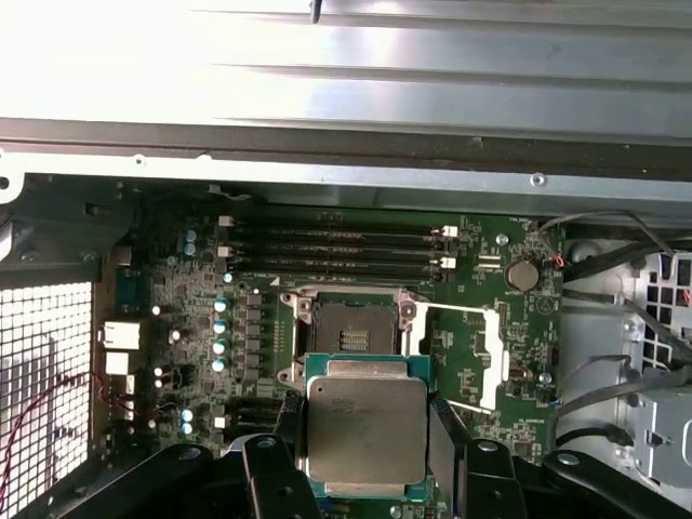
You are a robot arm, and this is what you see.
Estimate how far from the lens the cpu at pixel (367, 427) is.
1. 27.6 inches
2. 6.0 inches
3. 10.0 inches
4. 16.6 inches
2
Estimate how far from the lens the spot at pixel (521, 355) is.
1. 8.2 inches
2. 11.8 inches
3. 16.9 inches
2
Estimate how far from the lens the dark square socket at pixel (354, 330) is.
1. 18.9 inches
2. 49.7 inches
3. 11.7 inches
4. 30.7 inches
3
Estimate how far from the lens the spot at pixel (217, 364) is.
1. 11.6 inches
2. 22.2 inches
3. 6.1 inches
1
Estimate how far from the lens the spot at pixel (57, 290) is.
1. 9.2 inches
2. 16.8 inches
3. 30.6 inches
1
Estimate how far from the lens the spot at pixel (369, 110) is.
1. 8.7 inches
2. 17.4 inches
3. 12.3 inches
3
